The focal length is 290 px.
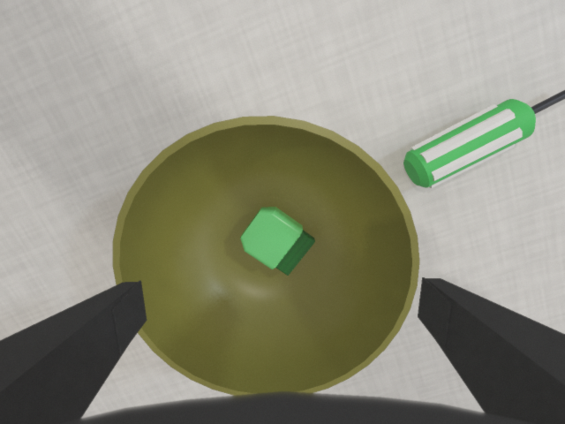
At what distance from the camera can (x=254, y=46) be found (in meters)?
0.144

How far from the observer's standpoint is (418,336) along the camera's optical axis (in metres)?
0.185

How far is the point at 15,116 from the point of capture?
154 millimetres

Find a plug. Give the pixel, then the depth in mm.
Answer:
(276, 239), 153 mm

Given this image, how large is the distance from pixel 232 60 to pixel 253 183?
63 millimetres

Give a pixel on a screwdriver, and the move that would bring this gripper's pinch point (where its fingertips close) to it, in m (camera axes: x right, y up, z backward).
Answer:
(473,140), offset (0.089, 0.061, -0.041)

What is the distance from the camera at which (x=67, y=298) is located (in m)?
0.181

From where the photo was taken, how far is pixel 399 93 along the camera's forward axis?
0.488ft

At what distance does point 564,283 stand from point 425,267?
0.282 feet

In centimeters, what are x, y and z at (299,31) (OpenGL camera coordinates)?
(0.9, 9.0, -14.2)

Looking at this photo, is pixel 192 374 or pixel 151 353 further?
pixel 151 353

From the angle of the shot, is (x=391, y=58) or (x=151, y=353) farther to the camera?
(x=151, y=353)

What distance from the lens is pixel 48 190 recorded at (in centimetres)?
16.4

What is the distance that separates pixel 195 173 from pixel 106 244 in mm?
83

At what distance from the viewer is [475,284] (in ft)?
0.575

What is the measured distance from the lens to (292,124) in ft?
0.344

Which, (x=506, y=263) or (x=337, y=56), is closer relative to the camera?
(x=337, y=56)

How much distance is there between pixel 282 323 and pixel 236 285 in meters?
0.035

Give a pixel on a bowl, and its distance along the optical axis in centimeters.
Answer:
[250,303], 16.9 centimeters

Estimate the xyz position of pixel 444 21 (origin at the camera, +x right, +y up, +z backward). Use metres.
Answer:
(0.079, 0.093, -0.140)
